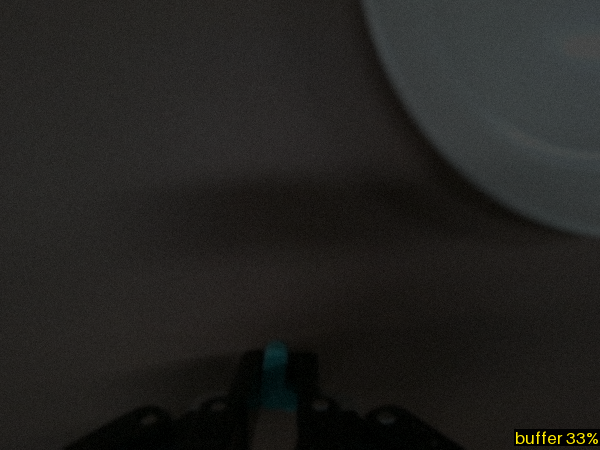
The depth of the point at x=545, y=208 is 13.8 cm.
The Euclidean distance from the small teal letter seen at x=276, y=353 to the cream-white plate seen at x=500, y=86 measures 13.1 cm.
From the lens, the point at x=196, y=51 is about 14.1 cm away.
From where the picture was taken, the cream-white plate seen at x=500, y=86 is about 14.4 cm away.
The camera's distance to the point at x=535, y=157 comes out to 14.7 cm.
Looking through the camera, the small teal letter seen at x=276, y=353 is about 14.6 cm away.
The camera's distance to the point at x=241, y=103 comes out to 14.4 cm.
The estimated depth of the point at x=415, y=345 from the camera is 16.0 cm.
